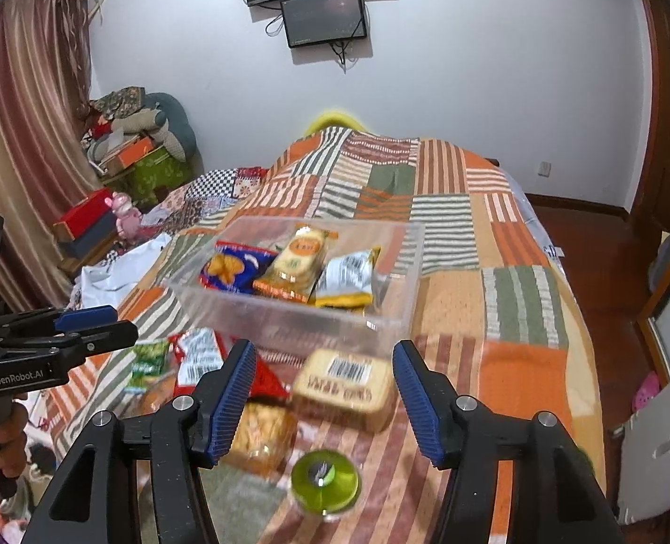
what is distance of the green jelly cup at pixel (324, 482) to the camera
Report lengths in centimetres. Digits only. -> 14.3
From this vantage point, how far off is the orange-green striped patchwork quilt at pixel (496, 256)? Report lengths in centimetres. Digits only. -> 36.0
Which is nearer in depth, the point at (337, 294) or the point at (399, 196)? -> point at (337, 294)
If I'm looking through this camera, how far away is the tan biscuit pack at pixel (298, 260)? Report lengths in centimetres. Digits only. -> 27.7
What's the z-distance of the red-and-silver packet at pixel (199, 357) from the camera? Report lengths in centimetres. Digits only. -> 21.7
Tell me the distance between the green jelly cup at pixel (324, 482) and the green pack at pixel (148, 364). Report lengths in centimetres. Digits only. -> 23.1
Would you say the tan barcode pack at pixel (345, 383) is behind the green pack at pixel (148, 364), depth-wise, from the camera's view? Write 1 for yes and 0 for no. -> 0
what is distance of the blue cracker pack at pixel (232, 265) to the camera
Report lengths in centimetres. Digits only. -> 28.4
